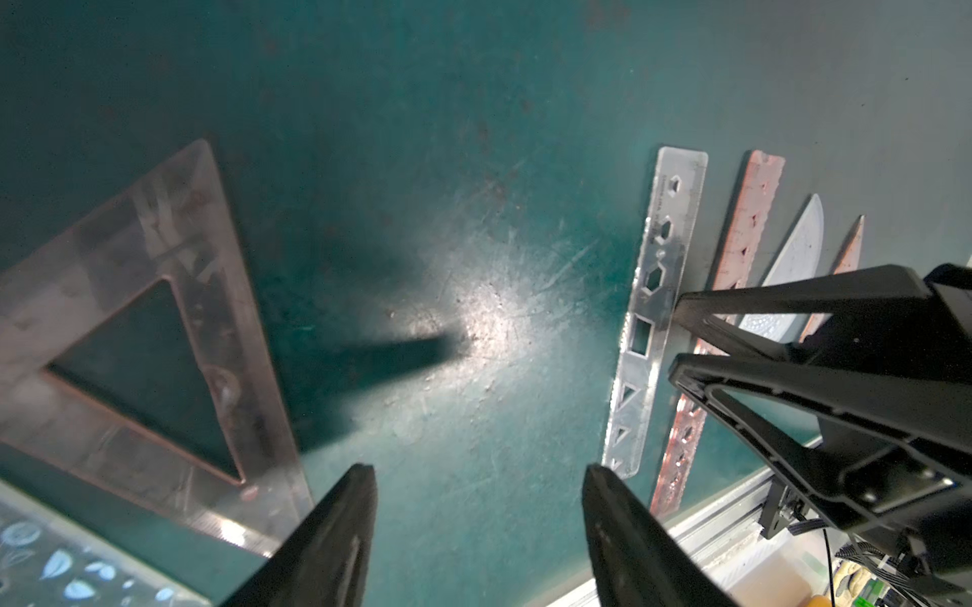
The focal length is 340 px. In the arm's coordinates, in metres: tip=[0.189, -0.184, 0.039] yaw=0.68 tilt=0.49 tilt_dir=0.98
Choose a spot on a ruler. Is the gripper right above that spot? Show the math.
Ruler: at (764, 167)
Spot straight below the gripper: (441, 418)
Error right in the picture ≈ 0.171 m
Error up in the picture ≈ 0.081 m
Picture right, in the arm's axes = (cos(yaw), sin(yaw)) = (cos(0.68), sin(0.68)) = (0.778, 0.629)
Picture up, in the arm's axes = (-sin(yaw), cos(yaw)) = (-0.629, 0.778)
Move = error right * picture right + error up * picture up = 0.171 * (0.778, 0.629) + 0.081 * (-0.629, 0.778) = (0.082, 0.171) m
Target = tip + move = (0.189, -0.184) + (0.082, 0.171) = (0.271, -0.013) m
Length of the move = sqrt(0.082^2 + 0.171^2) = 0.190 m
Lined up (within 0.02 m)? 0.190 >= 0.02, so no
